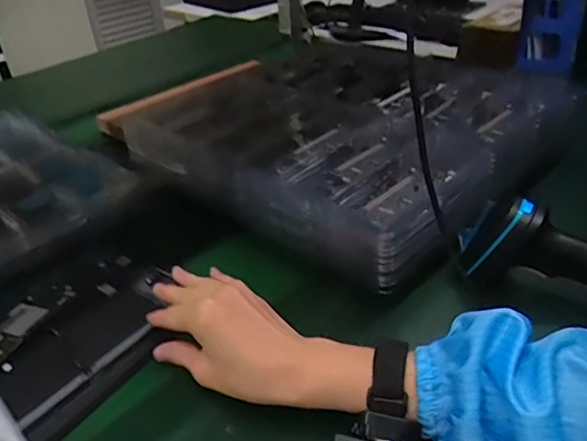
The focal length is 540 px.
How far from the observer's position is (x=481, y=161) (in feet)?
1.823

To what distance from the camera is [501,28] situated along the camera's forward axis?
101.3cm

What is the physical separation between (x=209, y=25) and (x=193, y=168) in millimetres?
1045

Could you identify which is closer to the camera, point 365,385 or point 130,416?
point 365,385

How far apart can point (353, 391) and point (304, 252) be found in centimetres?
19.1

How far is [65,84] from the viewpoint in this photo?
1.467m

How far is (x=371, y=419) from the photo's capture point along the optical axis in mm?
356

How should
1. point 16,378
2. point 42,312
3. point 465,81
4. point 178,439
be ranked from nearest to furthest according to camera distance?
point 178,439, point 16,378, point 42,312, point 465,81

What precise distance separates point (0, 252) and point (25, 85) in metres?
1.026

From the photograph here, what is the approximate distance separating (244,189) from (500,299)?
0.923ft

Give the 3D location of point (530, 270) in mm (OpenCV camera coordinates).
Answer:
(218, 46, 499)

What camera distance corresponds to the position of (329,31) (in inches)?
51.13

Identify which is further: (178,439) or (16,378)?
(16,378)

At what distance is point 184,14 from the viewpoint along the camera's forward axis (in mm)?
1607

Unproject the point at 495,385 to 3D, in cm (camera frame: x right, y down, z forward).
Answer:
(12.7, 10.4, 33.9)

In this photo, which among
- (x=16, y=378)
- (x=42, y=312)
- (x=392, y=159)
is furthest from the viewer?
(x=392, y=159)

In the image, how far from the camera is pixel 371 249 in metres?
0.471

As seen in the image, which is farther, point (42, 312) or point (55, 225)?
point (55, 225)

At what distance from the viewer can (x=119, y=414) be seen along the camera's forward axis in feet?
1.378

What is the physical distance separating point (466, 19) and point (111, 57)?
0.918 metres

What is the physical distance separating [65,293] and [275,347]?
0.258 meters

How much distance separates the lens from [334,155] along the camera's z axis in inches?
23.52

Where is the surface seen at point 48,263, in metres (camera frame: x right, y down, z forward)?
(-0.265, 0.046, 0.579)
